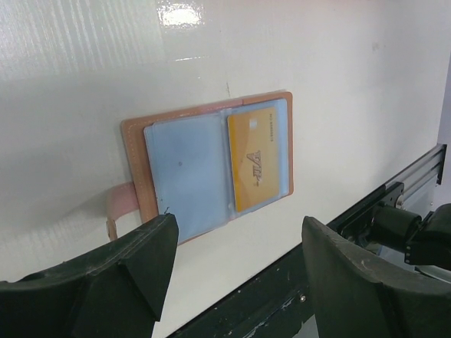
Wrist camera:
Question: Sideways, where's the card holder near (185, 175) compared to the fingertips in mm?
Answer: 41 millimetres to the left

Question: How far in front of the end effector tip, along its axis, is the card holder near (185, 175) in mm?
Answer: 63 millimetres

